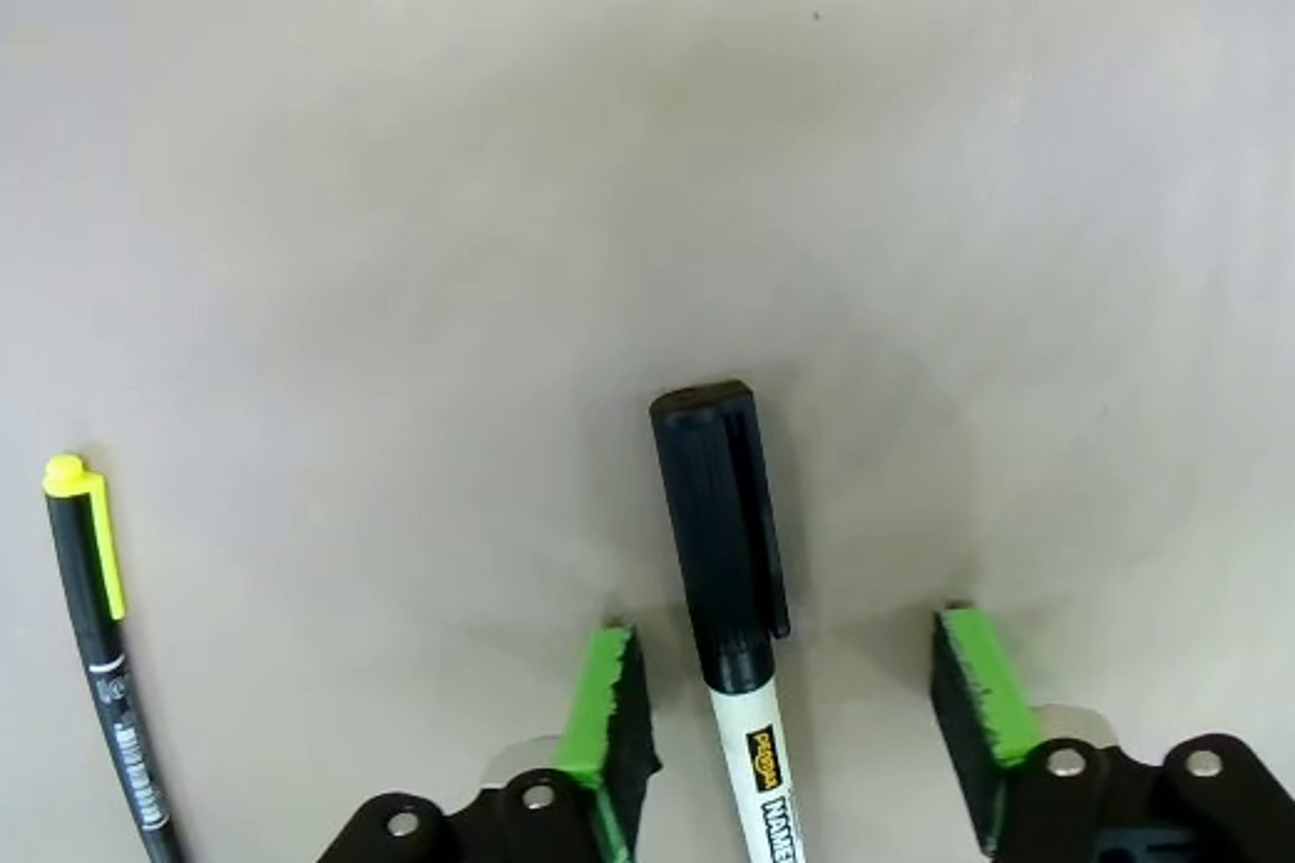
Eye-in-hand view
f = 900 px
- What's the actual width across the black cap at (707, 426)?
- 15mm.
